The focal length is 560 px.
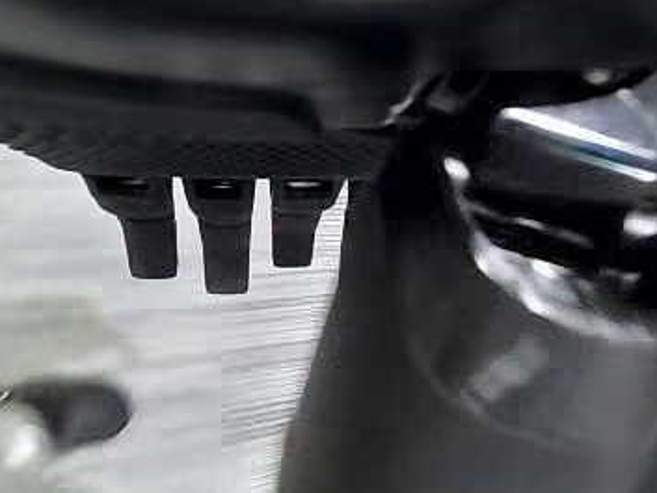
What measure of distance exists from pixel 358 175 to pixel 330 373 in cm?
3.6

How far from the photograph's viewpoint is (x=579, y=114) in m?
0.076

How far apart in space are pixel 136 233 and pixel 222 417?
52.3cm

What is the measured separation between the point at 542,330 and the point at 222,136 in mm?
49

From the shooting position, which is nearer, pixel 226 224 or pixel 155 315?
pixel 226 224

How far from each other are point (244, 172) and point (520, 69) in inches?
1.67

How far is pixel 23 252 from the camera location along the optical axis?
563mm

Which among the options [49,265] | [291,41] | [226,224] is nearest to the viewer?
[291,41]

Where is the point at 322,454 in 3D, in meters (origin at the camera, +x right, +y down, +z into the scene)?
(-0.001, 0.037, 0.101)

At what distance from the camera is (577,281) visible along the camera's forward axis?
77 millimetres

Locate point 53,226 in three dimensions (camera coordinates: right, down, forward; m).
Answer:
(-0.288, -0.022, 0.579)

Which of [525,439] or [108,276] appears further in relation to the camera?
[108,276]

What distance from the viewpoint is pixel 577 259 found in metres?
0.080

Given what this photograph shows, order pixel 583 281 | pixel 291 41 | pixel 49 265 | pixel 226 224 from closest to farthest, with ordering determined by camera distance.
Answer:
1. pixel 291 41
2. pixel 583 281
3. pixel 226 224
4. pixel 49 265

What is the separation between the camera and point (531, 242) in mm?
81

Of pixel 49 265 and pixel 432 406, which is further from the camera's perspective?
pixel 49 265

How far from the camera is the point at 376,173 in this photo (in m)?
0.089

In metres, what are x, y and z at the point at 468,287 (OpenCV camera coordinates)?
(0.019, 0.006, 0.078)

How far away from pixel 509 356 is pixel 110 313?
0.578 meters

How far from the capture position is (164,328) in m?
0.616

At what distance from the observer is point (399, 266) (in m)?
0.085

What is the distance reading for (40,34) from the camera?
0.054 m

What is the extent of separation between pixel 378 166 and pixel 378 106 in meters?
0.020
